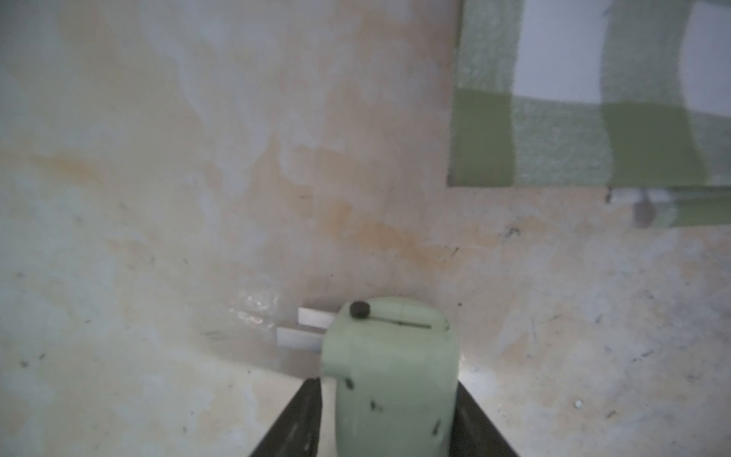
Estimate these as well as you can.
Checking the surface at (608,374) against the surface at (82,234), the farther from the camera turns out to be the surface at (608,374).
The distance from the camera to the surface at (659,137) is 6cm.
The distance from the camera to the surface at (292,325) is 9cm.
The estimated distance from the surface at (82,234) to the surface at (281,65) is 8cm.
